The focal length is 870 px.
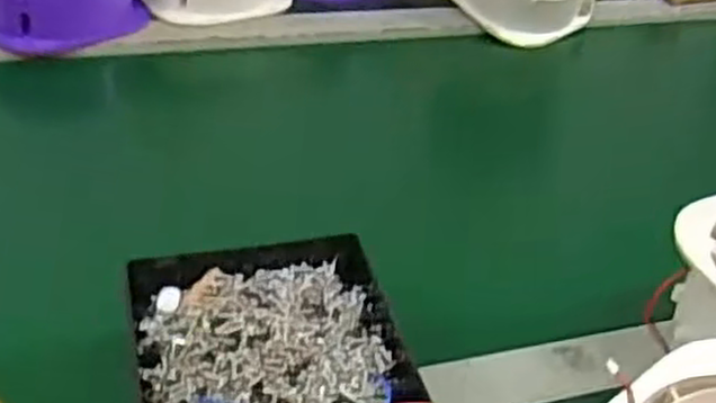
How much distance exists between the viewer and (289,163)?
3.741ft

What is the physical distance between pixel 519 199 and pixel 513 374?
33.90 inches

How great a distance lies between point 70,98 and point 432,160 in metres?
0.575

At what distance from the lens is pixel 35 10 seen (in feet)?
2.377

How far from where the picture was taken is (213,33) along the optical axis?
0.795 metres

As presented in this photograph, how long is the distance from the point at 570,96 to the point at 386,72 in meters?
0.330

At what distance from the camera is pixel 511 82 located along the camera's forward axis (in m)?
1.214

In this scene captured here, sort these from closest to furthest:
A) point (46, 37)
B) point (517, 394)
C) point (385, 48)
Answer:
point (517, 394) → point (46, 37) → point (385, 48)

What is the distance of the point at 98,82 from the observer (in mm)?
806

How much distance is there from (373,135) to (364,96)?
2.46 inches

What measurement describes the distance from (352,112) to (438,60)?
0.448 feet

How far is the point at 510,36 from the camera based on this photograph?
854 mm

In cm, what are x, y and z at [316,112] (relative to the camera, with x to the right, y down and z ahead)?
(-5.2, -11.6, 112.6)

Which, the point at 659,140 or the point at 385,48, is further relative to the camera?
the point at 659,140

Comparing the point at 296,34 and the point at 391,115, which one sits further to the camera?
the point at 391,115

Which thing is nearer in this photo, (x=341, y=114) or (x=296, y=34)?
(x=296, y=34)

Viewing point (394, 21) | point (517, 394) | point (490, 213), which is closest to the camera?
point (517, 394)

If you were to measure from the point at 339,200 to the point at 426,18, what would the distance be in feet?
1.296

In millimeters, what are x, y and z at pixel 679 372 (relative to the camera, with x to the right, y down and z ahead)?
(137, 72, 363)

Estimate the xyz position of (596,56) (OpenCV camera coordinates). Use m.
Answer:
(0.362, -0.220, 1.298)

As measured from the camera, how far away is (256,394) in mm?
377

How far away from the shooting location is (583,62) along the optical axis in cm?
128.1

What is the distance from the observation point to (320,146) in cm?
115.8
